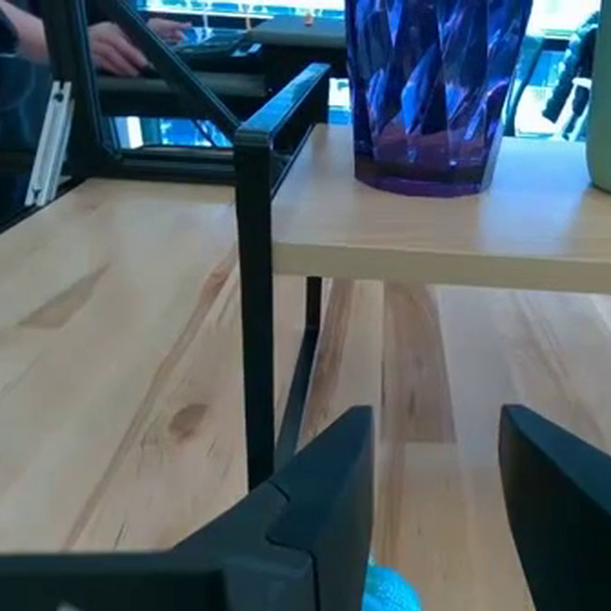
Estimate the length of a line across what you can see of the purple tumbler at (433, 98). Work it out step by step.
Physical size: about 6.1 cm
Edges: (351, 98), (504, 98)
Apparent size = 504 - 351 = 153 px
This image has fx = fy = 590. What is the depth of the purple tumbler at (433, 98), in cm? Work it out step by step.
Distance from the camera = focal length * physical size / apparent size = 590 * 6.1 / 153 = 23.5 cm
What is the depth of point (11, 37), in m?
0.828
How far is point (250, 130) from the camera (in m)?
0.174
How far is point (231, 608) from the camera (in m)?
0.035
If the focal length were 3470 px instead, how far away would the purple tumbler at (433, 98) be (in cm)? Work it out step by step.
Distance from the camera = focal length * physical size / apparent size = 3470 * 6.1 / 153 = 138.3 cm
